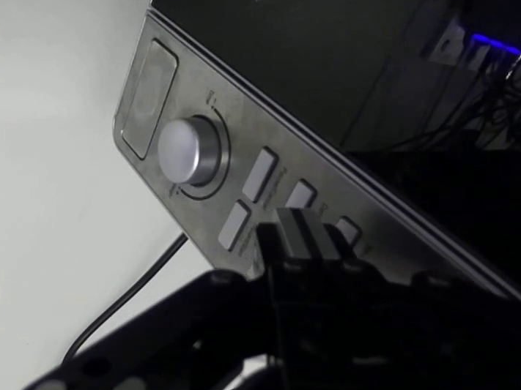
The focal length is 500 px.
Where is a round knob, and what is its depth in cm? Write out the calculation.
Pixel: (190, 143)
Endpoints: (189, 118), (189, 183)
Span in the image = 183 − 118 = 65 px
True span ≈ 2.9 cm
Depth = focal length × true span / span in the image = 500 × 2.9 / 65 = 22.3 cm
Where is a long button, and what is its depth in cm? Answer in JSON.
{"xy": [303, 193], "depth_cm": 18.8}
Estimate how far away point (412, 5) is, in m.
0.155
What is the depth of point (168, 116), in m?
0.248
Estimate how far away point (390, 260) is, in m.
0.163
